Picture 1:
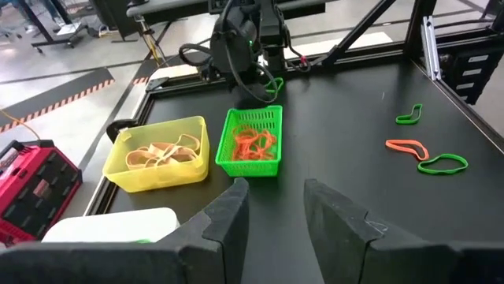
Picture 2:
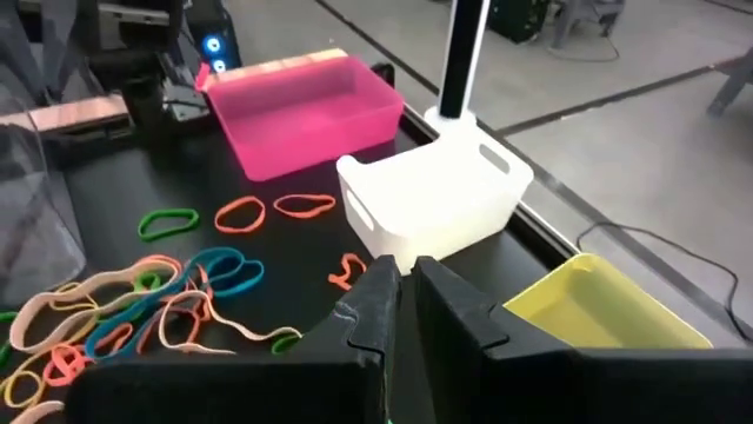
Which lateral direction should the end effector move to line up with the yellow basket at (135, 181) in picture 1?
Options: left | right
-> left
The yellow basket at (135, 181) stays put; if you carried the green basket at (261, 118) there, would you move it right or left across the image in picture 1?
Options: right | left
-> left
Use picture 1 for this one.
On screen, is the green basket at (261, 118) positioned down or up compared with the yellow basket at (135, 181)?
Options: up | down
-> up
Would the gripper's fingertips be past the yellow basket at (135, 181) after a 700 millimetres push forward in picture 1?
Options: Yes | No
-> Yes
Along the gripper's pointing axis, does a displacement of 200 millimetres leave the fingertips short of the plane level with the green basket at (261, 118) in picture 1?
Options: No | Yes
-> Yes
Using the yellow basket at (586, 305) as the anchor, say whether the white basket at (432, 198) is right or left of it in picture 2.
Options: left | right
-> left
